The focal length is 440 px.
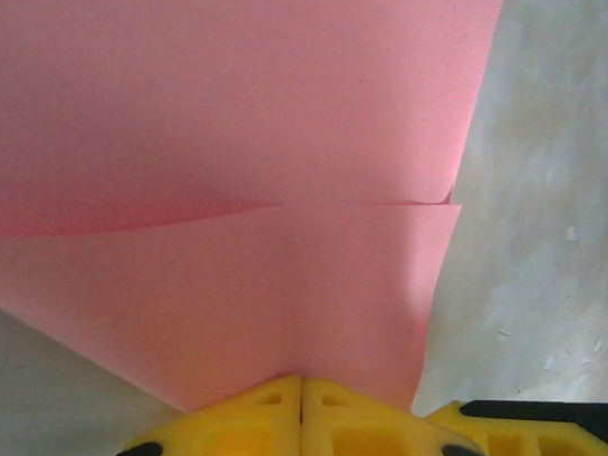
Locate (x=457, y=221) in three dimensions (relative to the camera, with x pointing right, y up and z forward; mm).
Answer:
(39, 2, 111)

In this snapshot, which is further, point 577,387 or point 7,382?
point 577,387

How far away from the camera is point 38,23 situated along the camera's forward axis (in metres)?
0.052

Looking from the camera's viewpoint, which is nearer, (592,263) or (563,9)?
(563,9)

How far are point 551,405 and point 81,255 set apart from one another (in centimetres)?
11.4

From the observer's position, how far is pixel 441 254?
0.108 m

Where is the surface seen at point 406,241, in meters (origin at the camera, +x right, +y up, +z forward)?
(0.023, -0.003, 0.099)

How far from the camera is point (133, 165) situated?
0.063 m

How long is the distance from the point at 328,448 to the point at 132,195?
0.046 metres

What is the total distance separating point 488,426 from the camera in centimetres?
10.8

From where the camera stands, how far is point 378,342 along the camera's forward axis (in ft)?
0.341

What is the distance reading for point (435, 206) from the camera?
0.334 ft

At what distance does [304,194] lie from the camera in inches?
3.17

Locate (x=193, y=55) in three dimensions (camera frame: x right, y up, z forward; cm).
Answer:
(-1.6, 2.5, 6.3)

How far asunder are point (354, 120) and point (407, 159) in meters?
0.018

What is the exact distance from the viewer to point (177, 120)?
65 mm

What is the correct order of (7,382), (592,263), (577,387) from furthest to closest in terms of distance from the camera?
(577,387) → (592,263) → (7,382)

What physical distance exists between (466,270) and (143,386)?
87 millimetres

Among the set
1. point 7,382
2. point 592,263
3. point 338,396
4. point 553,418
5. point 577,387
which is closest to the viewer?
point 7,382

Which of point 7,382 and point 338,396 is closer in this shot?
point 7,382

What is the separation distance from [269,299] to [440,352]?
0.064m

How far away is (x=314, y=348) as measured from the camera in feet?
0.303

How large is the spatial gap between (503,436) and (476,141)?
7.2 cm
